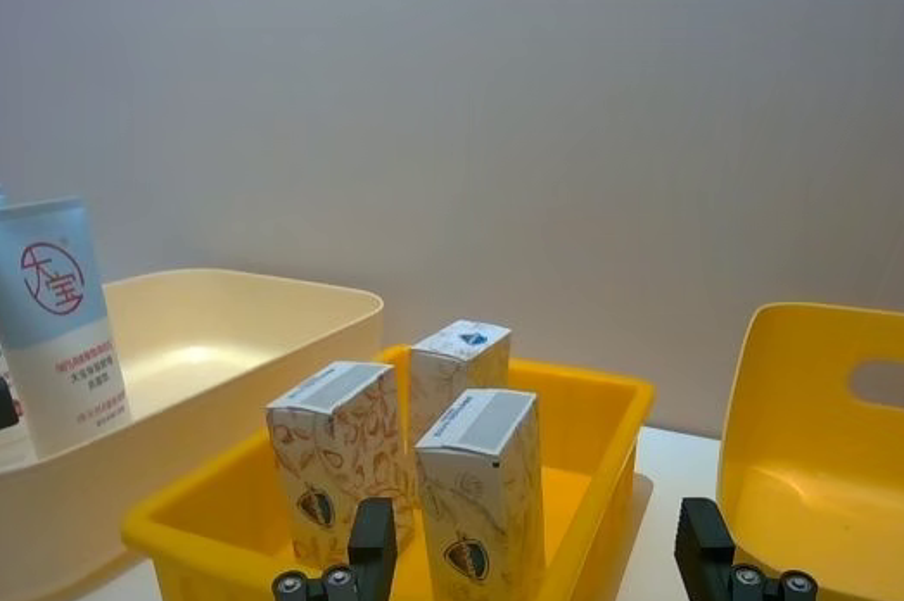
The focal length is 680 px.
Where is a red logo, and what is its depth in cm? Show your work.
Location: (54, 277)
Edge pixels: (32, 296), (71, 257)
Size in pixels = √((71 - 32)² + (296 - 257)²) = 55 px
True size ≈ 2.8 cm
Distance = focal length · true size / size in pixels = 680 · 2.8 / 55 = 34.6 cm
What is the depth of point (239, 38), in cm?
54.2
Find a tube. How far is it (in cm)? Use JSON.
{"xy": [31, 251], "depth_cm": 33.9}
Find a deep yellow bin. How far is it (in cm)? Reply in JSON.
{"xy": [211, 513], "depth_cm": 30.5}
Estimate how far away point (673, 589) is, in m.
0.351
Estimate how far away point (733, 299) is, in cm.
46.9
